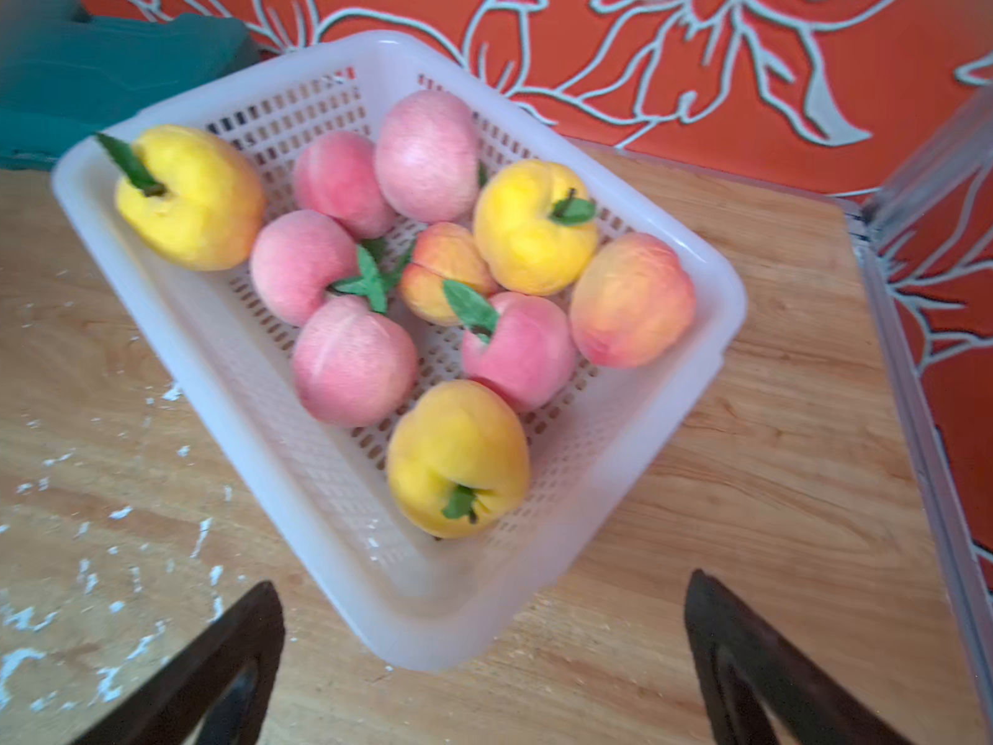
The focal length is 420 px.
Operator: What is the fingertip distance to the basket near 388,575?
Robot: 9 cm
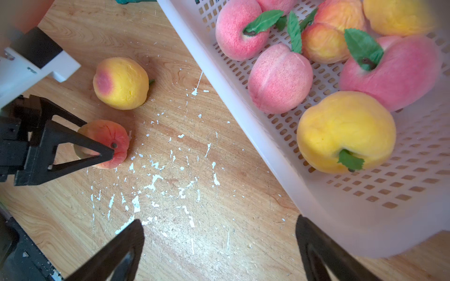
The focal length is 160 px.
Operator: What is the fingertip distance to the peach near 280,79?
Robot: 15 cm
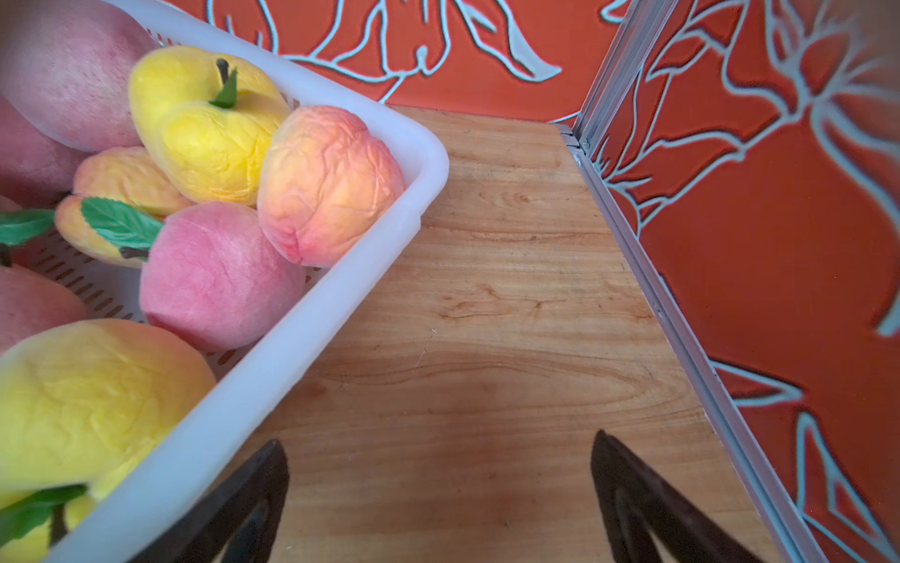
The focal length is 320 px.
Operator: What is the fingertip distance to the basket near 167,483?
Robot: 7 cm
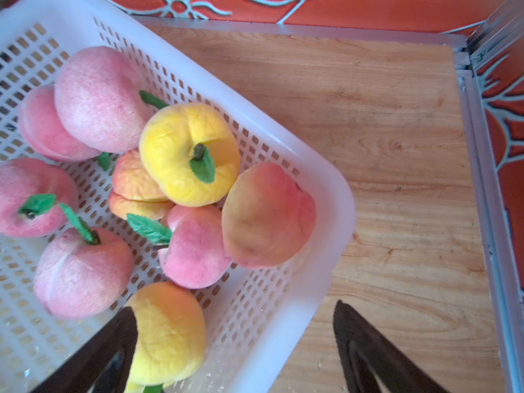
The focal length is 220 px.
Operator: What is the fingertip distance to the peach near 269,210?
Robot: 7 cm
